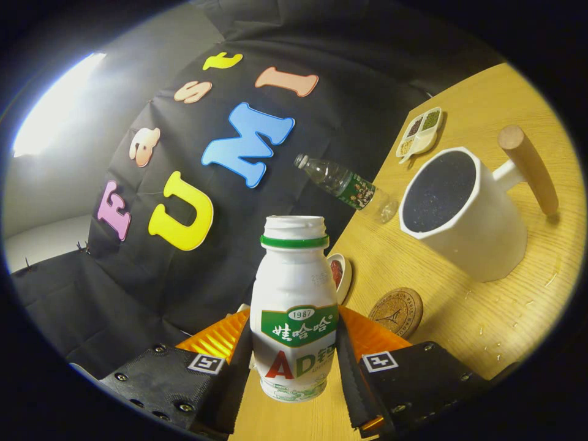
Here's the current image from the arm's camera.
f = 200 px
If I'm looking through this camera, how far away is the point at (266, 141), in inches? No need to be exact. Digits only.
29
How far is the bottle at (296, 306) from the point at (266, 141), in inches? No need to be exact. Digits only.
30
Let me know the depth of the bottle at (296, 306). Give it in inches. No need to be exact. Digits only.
4
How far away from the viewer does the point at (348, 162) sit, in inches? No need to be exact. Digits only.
28
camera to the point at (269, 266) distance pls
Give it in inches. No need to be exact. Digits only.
4
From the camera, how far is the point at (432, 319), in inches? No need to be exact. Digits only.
6
